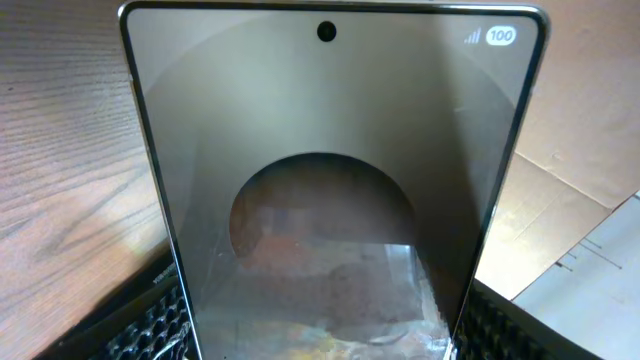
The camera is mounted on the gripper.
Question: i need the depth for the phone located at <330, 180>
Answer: 7.5 cm.

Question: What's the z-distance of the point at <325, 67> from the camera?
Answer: 6.4 cm.

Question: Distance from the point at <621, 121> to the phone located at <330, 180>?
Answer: 94.1 cm.

